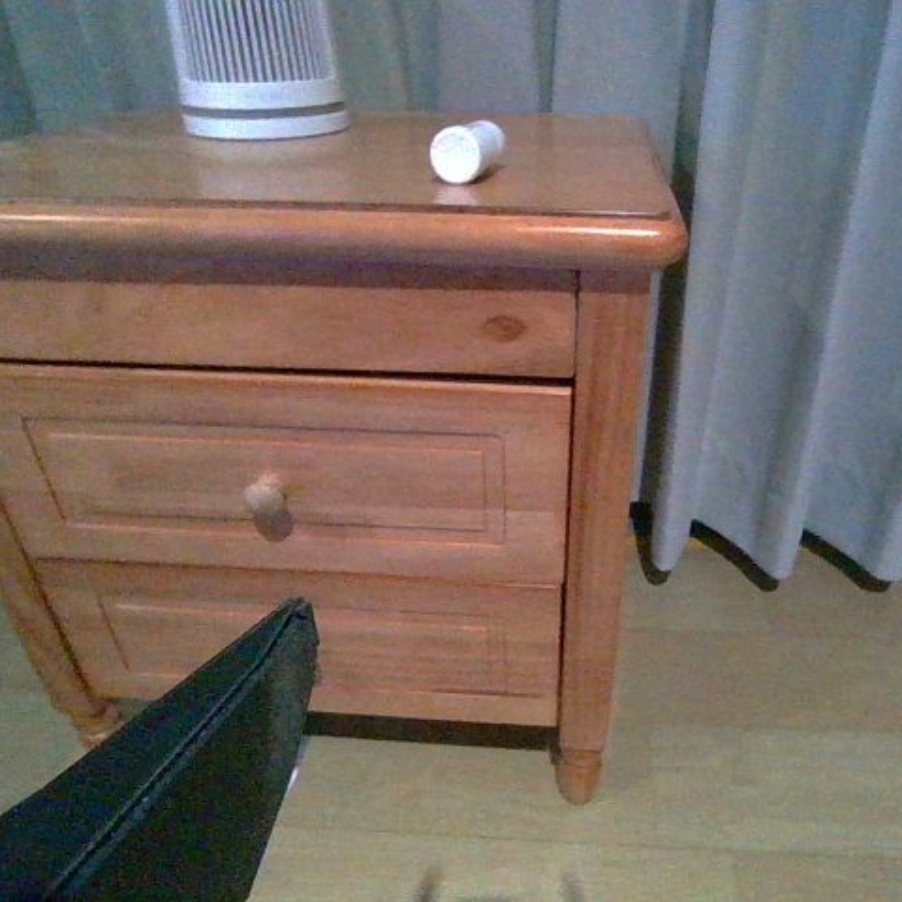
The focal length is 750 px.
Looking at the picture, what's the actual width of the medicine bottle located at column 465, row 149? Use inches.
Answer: Looks like 1.2 in.
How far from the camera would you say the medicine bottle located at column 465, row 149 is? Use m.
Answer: I'd say 0.417 m.
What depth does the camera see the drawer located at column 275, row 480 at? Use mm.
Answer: About 475 mm.
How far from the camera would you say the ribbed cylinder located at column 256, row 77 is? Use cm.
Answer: Maybe 55.3 cm.
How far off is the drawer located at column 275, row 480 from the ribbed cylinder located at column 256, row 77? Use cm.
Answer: Straight line: 31.1 cm.
